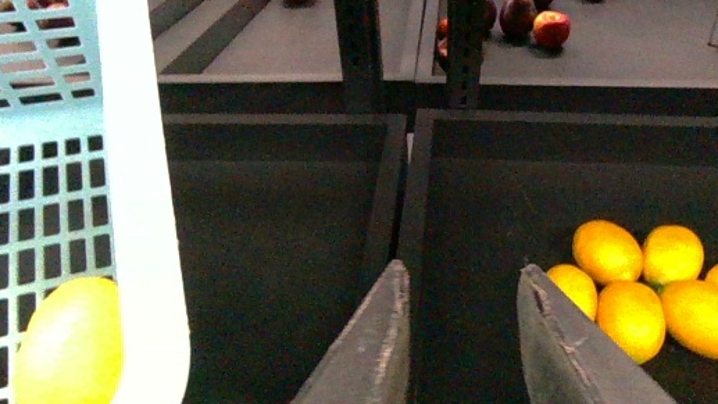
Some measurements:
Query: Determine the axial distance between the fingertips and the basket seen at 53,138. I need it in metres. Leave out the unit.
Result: 0.243
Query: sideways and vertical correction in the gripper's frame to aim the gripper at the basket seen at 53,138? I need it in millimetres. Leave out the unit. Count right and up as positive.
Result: (-248, -99)
